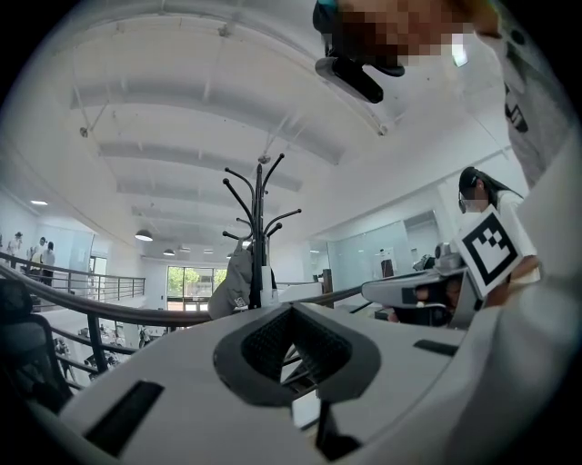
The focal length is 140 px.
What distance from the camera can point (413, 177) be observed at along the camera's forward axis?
5.374 ft

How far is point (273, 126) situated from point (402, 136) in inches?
91.28

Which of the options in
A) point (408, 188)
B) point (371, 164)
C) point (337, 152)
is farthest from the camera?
point (337, 152)

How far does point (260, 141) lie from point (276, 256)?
3675 mm

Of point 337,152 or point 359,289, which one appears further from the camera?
point 337,152

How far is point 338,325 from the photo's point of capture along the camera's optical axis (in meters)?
0.067

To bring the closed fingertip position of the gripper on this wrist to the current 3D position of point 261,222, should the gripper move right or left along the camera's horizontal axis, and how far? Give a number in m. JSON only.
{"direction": "left", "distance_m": 0.129}

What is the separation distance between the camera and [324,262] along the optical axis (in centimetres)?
480.8

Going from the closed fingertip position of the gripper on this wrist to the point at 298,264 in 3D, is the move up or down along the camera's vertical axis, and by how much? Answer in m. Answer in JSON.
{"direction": "down", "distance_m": 0.922}

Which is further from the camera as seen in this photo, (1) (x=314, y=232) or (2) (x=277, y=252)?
(2) (x=277, y=252)

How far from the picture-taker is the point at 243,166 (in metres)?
3.092

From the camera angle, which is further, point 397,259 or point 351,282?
point 351,282

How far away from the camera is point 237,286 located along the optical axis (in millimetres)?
411

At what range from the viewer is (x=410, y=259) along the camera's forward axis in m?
2.996

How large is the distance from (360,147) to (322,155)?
2.758 ft

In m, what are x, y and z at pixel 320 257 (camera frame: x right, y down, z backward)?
(1.063, 0.848, -4.802)

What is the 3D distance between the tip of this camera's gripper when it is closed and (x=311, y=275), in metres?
4.420

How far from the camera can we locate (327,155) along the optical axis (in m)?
2.771

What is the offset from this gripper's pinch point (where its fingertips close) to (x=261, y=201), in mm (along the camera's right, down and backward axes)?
(-138, -199, -482)

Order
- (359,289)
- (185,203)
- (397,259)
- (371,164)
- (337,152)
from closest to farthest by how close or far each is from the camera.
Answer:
(359,289) < (371,164) < (337,152) < (397,259) < (185,203)

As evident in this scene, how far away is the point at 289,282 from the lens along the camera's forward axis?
4.342m

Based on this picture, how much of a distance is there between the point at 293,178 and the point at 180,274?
5.904 m

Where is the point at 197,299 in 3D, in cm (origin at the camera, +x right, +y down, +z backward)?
(-410.7, 290.2, -506.3)

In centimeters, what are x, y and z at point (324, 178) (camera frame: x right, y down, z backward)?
(83.6, -139.1, -324.9)

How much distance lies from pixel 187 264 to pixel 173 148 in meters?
4.566

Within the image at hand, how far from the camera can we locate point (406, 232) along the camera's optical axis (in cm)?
335.8
